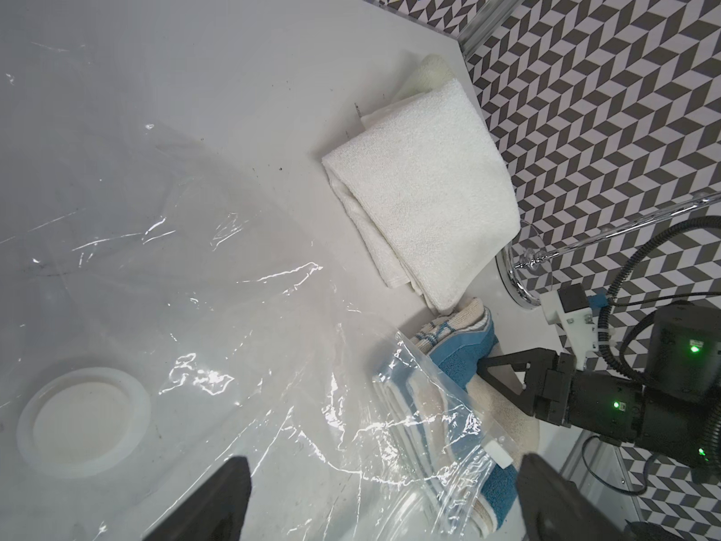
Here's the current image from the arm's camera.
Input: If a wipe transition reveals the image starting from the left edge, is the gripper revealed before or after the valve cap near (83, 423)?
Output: After
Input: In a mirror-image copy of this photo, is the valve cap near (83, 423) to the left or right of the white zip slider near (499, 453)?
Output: Right
